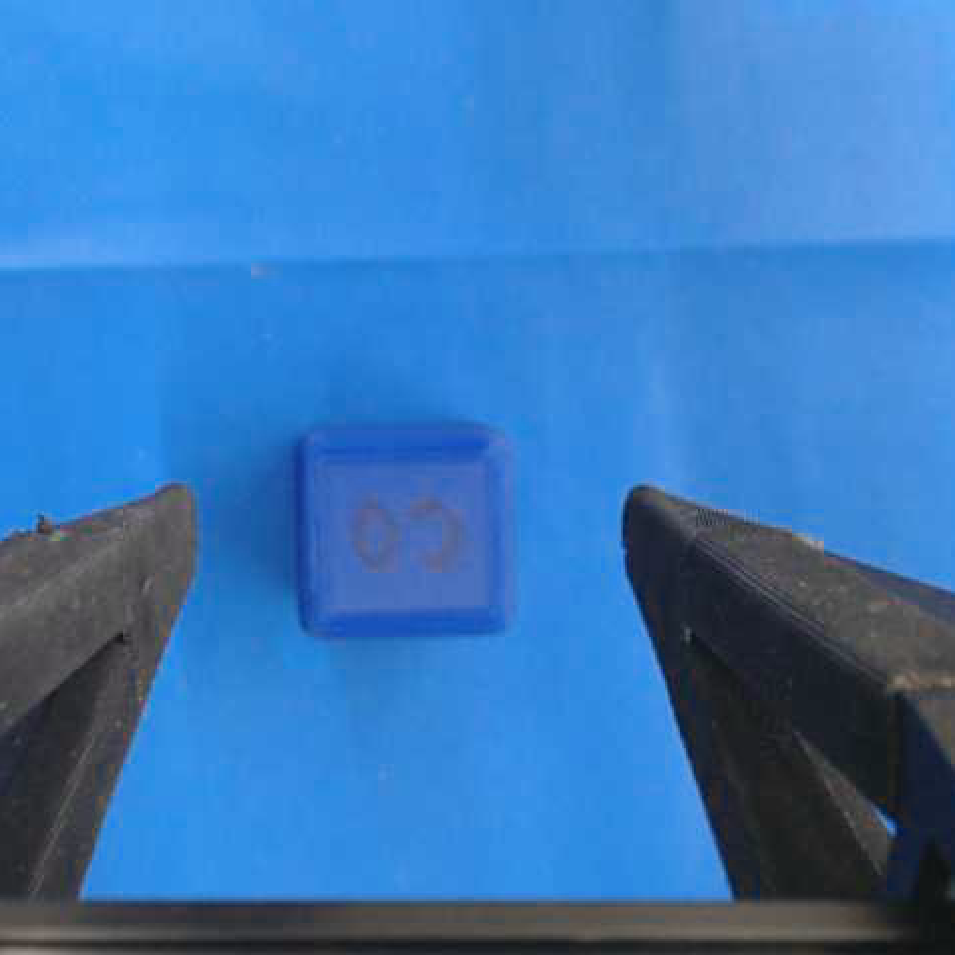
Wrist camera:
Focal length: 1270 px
For a two-finger grasp, how wide is the blue block seen at (406, 542), in centimeters? Roughly is fine. Just the number. 4
Where along the depth axis is the blue block seen at (406, 542), counting from the camera, in centimeters? Roughly is fine. Just the number. 24
